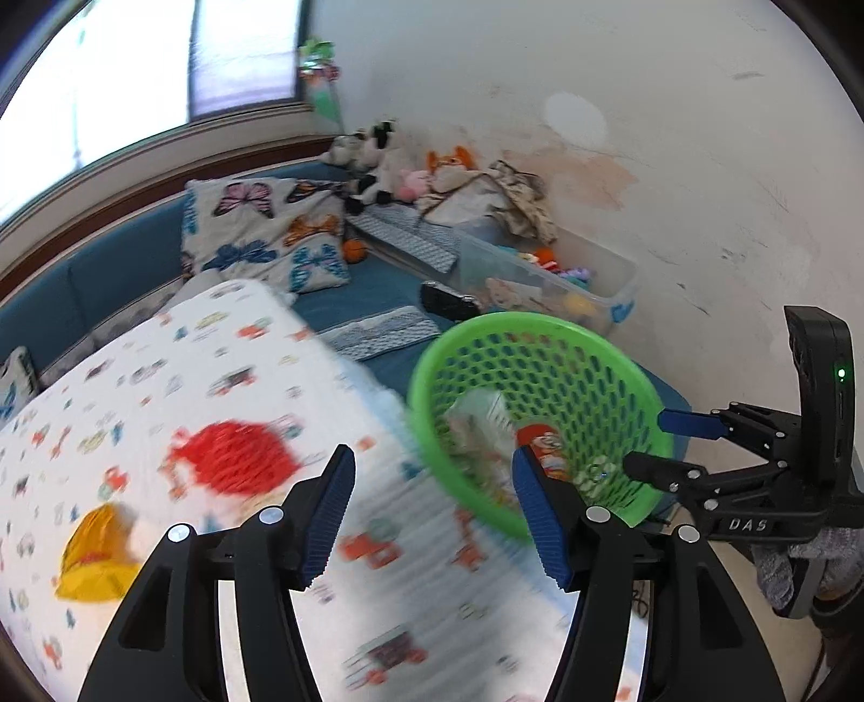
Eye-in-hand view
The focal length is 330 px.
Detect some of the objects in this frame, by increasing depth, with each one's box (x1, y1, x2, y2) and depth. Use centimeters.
red mesh scrubber: [167, 421, 301, 496], 18.7 cm
red can: [517, 422, 571, 482], 38.6 cm
yellow object: [563, 293, 596, 316], 62.8 cm
clear plastic bin: [453, 219, 638, 336], 74.6 cm
orange ball: [534, 247, 556, 266], 85.7 cm
stuffed animal: [427, 145, 477, 173], 94.3 cm
stuffed animal: [359, 120, 399, 170], 96.3 cm
stuffed animal: [394, 170, 430, 202], 99.8 cm
stuffed animal: [357, 167, 393, 205], 104.0 cm
stuffed animal: [319, 130, 368, 171], 105.4 cm
orange ball: [342, 239, 368, 264], 111.0 cm

